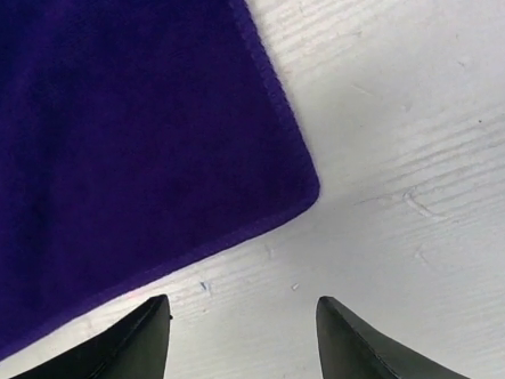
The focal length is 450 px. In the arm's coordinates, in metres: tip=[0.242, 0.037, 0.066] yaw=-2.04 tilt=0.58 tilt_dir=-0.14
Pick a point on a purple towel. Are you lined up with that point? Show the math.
Purple towel: pixel (86, 132)
Going straight down, the gripper lands at: (269, 255)
Gap right in the image ≈ -0.079 m
Gap up in the image ≈ 0.052 m
Image right, in the arm's axes = (cos(yaw), sin(yaw)) = (cos(-2.04), sin(-2.04)) = (-0.452, -0.892)
Image up, in the arm's axes = (-sin(yaw), cos(yaw)) = (0.892, -0.452)
Move = gap right × image right + gap up × image up = -0.079 × (-0.452, -0.892) + 0.052 × (0.892, -0.452) = (0.082, 0.047) m
Target = tip + move = (0.242, 0.037) + (0.082, 0.047) = (0.324, 0.084) m
Distance to move = √(0.082² + 0.047²) = 0.095 m
Lined up (within 0.02 m)? 0.095 ≥ 0.02, so no
